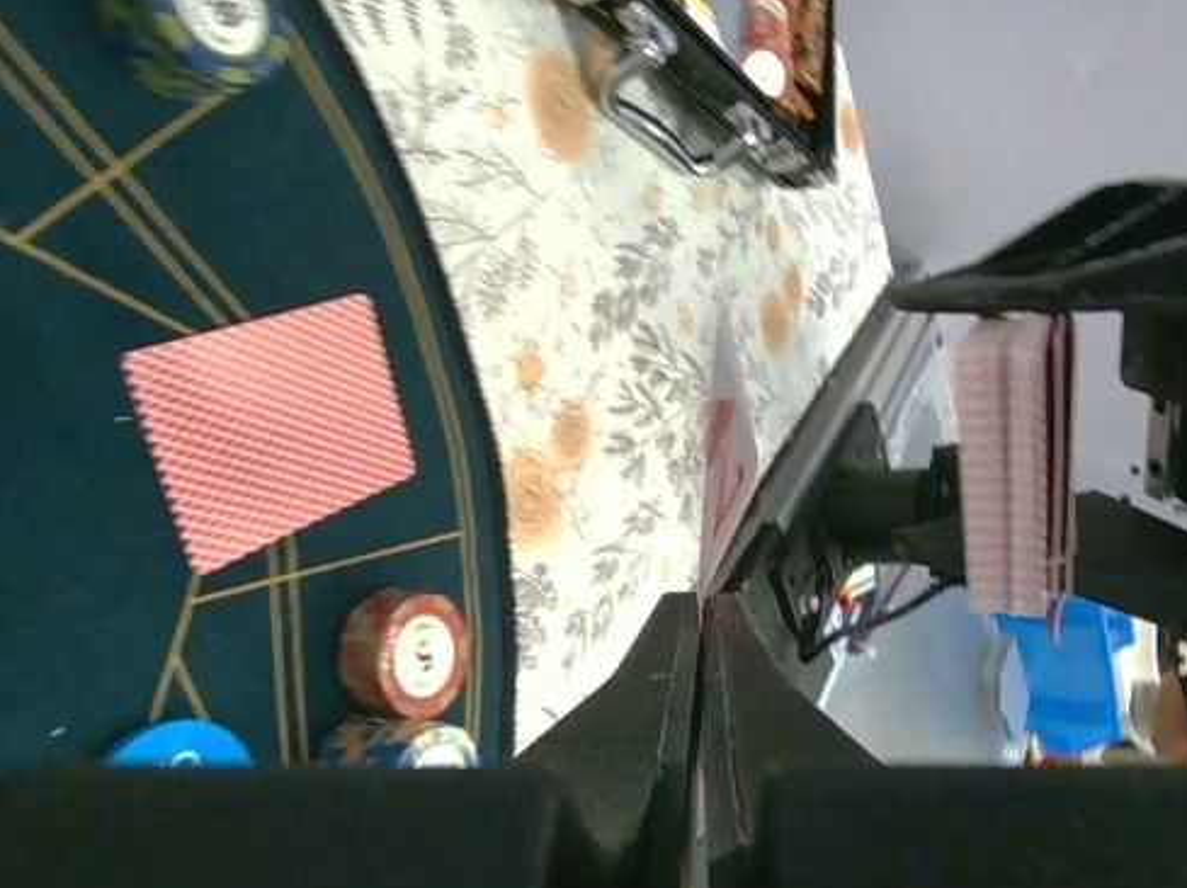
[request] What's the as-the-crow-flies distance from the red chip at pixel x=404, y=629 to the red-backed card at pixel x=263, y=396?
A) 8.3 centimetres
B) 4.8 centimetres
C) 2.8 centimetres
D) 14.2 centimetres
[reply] A
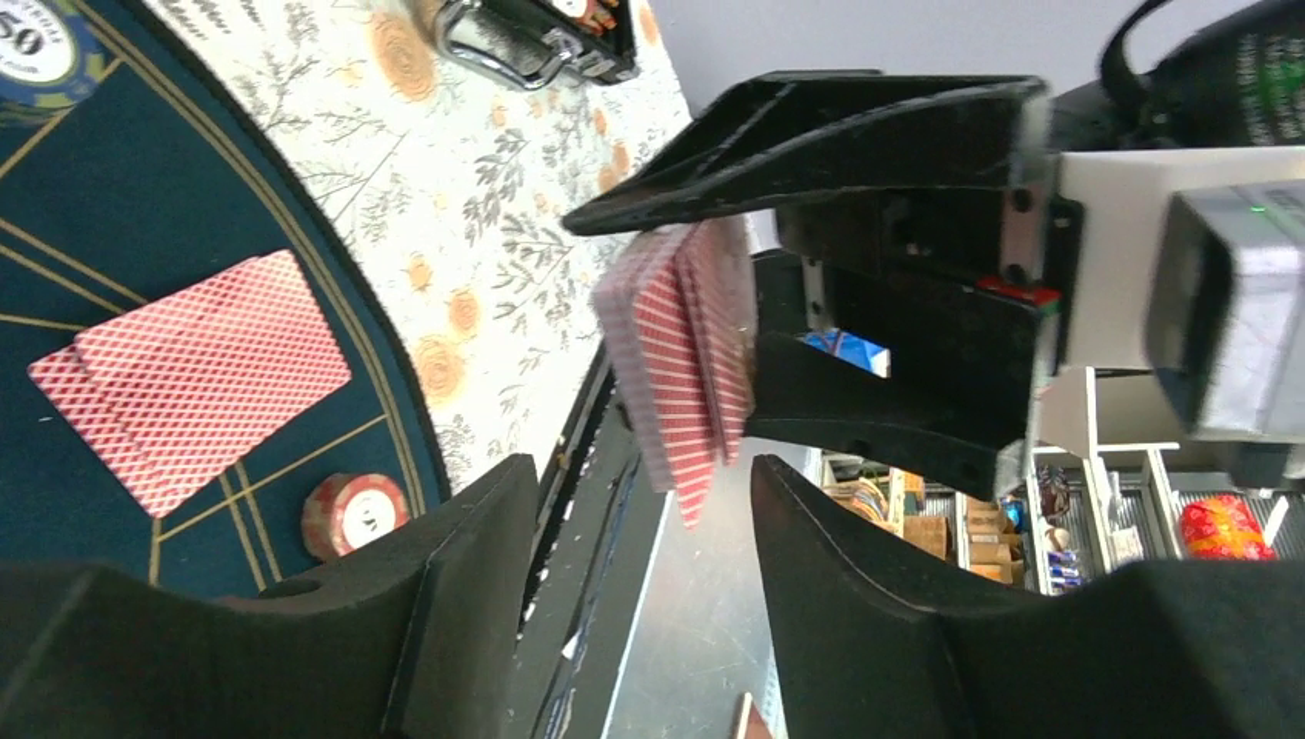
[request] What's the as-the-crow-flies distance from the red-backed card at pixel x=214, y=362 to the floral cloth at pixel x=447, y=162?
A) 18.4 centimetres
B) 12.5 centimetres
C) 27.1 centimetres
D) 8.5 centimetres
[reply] A
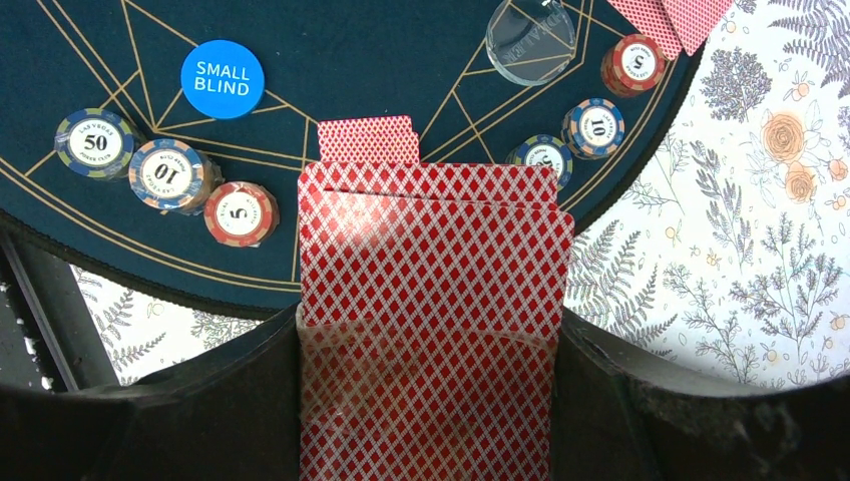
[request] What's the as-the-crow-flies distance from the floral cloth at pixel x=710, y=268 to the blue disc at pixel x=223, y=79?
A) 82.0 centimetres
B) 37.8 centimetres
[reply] B
